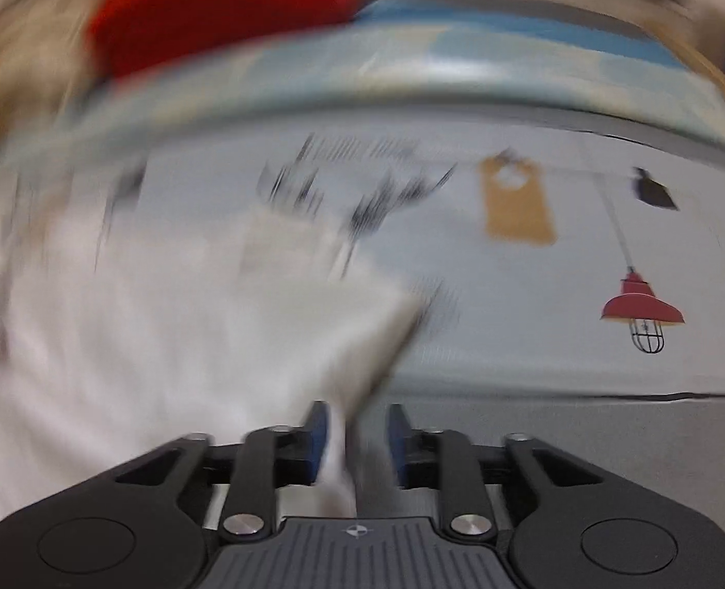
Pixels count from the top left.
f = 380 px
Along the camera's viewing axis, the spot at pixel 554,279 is 0.26 m out.
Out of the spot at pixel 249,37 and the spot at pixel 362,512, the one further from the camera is the spot at pixel 249,37.
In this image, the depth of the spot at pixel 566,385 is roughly 0.22 m.
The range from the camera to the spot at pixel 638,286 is 0.25 m.
